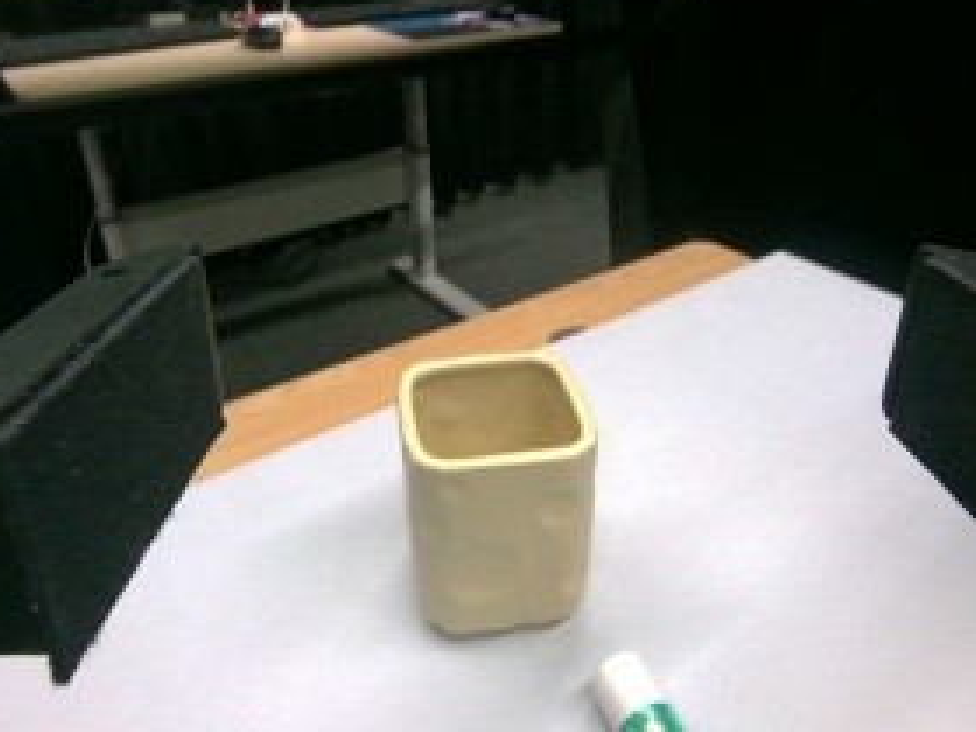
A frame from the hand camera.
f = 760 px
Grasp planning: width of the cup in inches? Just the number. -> 3.1
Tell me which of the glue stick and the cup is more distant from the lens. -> cup
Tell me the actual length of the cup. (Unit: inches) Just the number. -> 5.0
